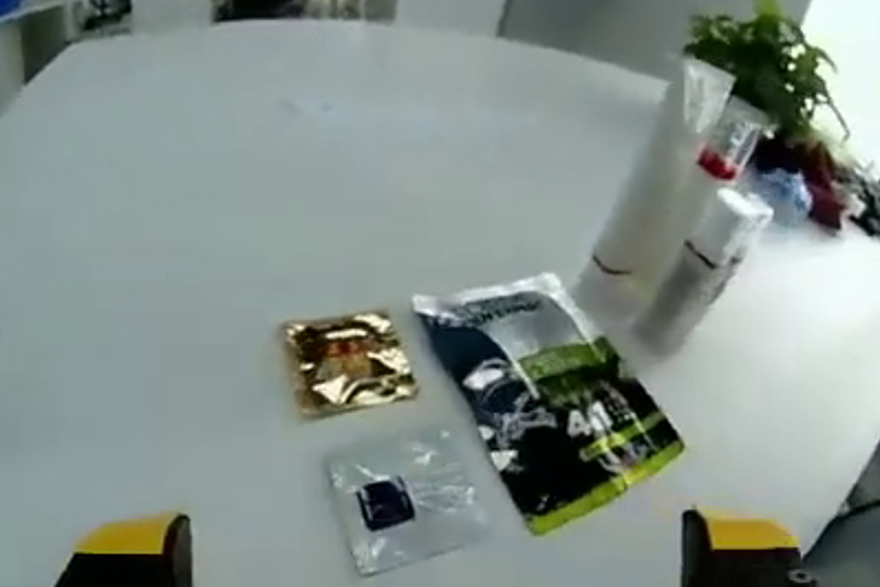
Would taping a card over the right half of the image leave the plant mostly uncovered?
no
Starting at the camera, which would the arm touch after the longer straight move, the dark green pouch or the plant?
the plant
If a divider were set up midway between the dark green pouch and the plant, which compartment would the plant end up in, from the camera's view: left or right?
right
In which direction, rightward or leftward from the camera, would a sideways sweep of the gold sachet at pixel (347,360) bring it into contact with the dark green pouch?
rightward
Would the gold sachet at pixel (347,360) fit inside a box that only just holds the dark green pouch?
yes
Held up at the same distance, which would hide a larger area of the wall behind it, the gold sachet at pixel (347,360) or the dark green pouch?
the dark green pouch
